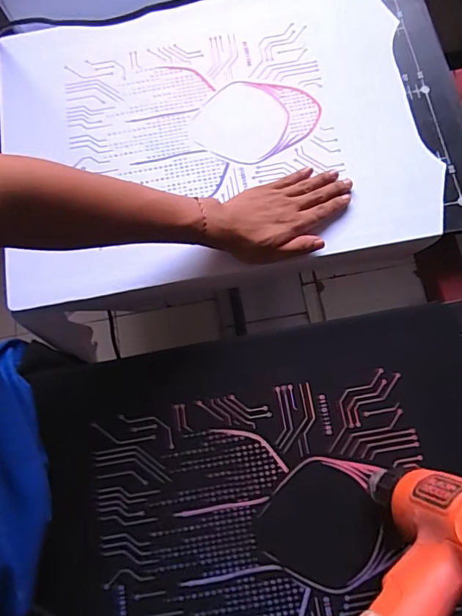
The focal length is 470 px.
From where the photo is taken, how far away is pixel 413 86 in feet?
1.965

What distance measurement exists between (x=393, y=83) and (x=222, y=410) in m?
0.474

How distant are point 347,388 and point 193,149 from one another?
13.84 inches

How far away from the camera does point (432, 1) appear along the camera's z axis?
2.543ft

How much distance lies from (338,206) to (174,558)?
0.424 m

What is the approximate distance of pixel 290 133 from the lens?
59.0cm

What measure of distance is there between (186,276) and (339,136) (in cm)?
26.8

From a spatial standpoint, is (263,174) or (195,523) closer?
(195,523)

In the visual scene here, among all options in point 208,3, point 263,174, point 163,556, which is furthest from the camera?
point 208,3

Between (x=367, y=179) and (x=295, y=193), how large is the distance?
0.328 ft

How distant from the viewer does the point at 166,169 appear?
1.957ft

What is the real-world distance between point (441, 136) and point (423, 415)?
34.5 centimetres

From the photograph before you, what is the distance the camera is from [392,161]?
58.4 centimetres

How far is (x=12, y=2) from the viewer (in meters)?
0.688

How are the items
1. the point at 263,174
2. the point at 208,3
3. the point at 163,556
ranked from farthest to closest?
the point at 208,3 → the point at 263,174 → the point at 163,556

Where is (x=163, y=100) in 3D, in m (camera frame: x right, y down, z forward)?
(-0.093, -0.291, 0.615)

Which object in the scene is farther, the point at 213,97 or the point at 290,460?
the point at 213,97

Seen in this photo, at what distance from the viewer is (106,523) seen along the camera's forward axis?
531 mm

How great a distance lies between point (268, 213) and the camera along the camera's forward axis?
53.4 cm

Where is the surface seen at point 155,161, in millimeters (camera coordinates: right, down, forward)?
(-99, -198, 599)

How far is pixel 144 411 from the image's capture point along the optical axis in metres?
0.546

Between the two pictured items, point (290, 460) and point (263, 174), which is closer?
point (290, 460)

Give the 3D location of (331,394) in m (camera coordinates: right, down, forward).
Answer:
(0.110, 0.087, 0.536)
